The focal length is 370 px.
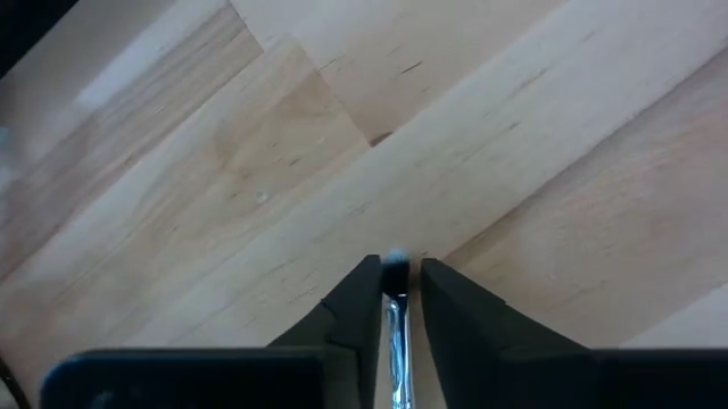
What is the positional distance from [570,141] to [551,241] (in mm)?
27

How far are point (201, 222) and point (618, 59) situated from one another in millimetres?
125

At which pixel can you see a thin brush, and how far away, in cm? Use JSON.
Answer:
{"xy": [396, 312], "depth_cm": 10.5}

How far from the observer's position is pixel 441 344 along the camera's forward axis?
0.277 feet

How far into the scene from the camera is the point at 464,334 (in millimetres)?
70

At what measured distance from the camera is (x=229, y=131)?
0.11 m

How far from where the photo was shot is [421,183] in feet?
0.34

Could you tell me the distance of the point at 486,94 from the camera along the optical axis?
99mm

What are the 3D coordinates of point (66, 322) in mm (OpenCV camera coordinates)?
(-104, 40, 126)

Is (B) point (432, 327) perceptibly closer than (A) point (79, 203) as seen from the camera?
Yes

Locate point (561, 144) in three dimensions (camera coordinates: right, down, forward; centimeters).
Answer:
(5.2, -1.7, 9.7)

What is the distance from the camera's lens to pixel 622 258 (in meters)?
0.10

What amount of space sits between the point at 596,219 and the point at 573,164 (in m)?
0.02

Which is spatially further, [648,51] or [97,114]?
[97,114]

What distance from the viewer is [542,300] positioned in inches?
4.01

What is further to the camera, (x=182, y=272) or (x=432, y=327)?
(x=182, y=272)

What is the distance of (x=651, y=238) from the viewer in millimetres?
96

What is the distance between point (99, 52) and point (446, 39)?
0.348ft
